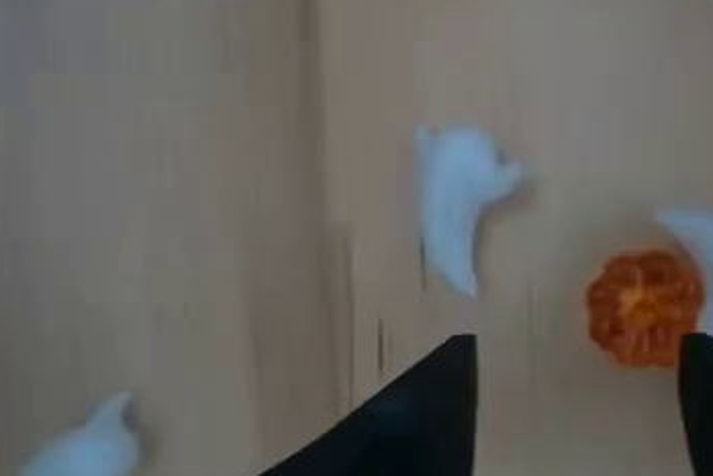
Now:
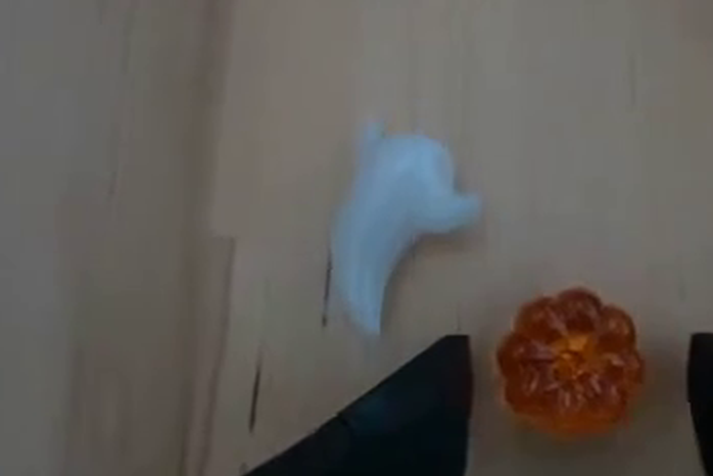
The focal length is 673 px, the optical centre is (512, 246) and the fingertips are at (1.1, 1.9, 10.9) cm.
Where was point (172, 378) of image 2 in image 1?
[321, 344]
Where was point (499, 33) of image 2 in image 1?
[527, 26]
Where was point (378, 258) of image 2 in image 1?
[457, 230]
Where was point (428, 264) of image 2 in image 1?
[500, 227]
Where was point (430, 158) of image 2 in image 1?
[474, 143]
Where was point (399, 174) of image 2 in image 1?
[454, 160]
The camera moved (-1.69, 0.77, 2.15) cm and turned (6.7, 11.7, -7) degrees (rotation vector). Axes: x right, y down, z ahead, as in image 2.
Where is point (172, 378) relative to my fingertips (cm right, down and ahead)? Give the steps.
In image 1: (321, 344)
Lens distortion: small
With the camera's turn undone = (321, 344) rotated by (-6.7, -11.7, 7) degrees = (137, 403)
Parallax in x = 137 - 172 = -35 px
Pixels from centre = 137 - 512 = -375 px
Depth = (focal length * move right - pixels from centre * move ahead) / parallax = (673 * (-1.69) - (-375) * 2.15) / (-35) = (-1137.37 - (-806.25)) / (-35) = -331.12 / (-35) = 9.5 cm
Right of the camera = (x - centre x) * depth / focal length = (172 - 512) * 9.5 / 673 = -4.8 cm
Down from the camera = (y - centre y) * depth / focal length = (378 - 246) * 9.5 / 673 = 1.9 cm
Offset = (right, down, depth) - fingertips = (-4.8, 1.9, 9.5) - (1.1, 1.9, 10.9) = (-5.9, 0.0, -1.4) cm
Would closing now pinch that exact spot? no
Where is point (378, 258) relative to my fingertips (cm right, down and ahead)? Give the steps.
In image 1: (457, 230)
Lens distortion: small
With the camera's turn undone = (457, 230) rotated by (-6.7, -11.7, 7) degrees = (312, 294)
Parallax in x = 312 - 378 = -66 px
Pixels from centre = 312 - 512 = -200 px
Depth = (focal length * move right - pixels from centre * move ahead) / parallax = (673 * (-1.69) - (-200) * 2.15) / (-66) = (-1137.37 - (-430)) / (-66) = -707.37 / (-66) = 10.7 cm
Right of the camera = (x - centre x) * depth / focal length = (378 - 512) * 10.7 / 673 = -2.1 cm
Down from the camera = (y - centre y) * depth / focal length = (258 - 246) * 10.7 / 673 = 0.2 cm
Offset = (right, down, depth) - fingertips = (-2.1, 0.2, 10.7) - (1.1, 1.9, 10.9) = (-3.2, -1.7, -0.2) cm
Would closing now pinch that exact spot? maybe
